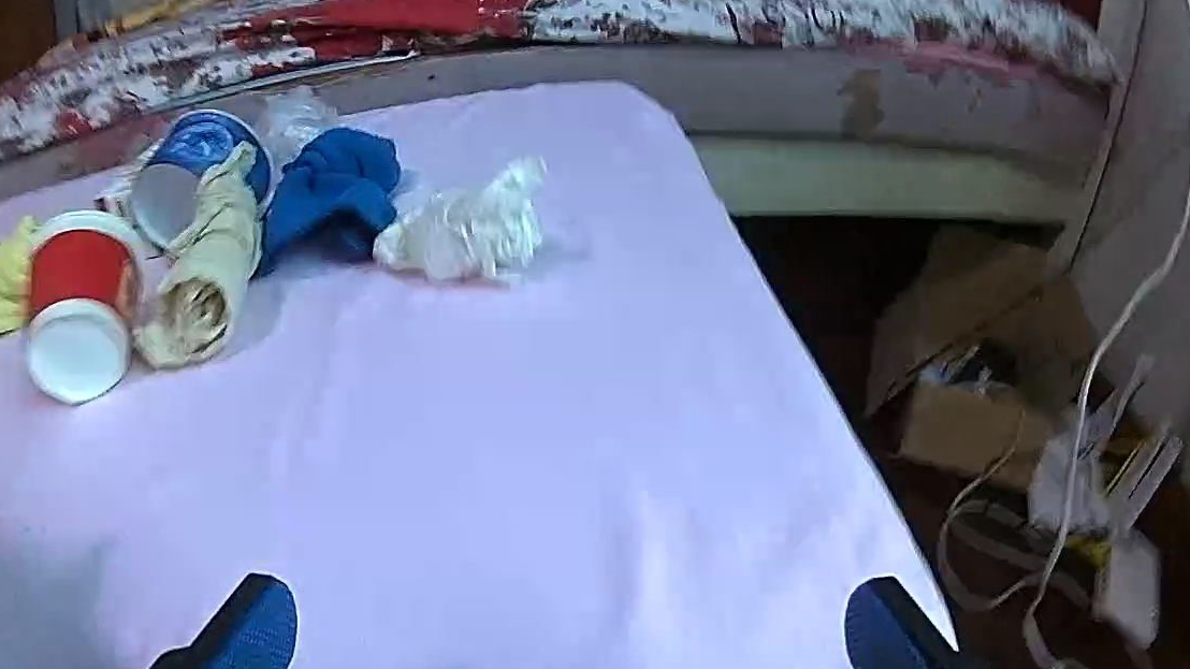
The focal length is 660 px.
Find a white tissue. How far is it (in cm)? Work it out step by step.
Pixel: (487, 232)
Opposite edges: (451, 193), (487, 279)
Span in the image = √((487 − 451)² + (279 − 193)²) = 93 px
Physical span ≈ 4.2 cm
Distance from the camera = focal length × physical span / span in the image = 660 × 4.2 / 93 = 29.8 cm
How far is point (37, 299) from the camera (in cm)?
23.0
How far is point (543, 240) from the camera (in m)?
0.325
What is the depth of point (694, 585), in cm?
17.4
